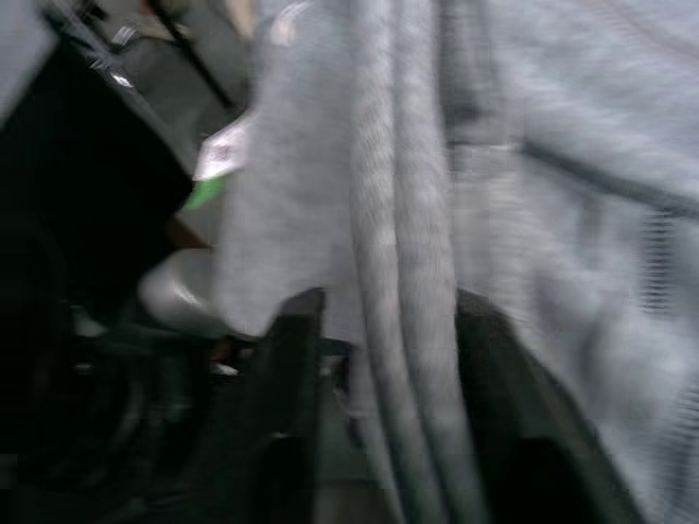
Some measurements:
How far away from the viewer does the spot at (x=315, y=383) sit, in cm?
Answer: 6.5 cm.
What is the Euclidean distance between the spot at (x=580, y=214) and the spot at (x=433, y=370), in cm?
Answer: 7.8 cm.
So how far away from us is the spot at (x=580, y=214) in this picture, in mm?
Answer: 119 mm.
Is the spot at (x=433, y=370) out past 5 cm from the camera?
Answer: Yes.
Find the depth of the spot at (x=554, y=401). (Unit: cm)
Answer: 6.3 cm.
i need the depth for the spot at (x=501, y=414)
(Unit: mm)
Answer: 62 mm.
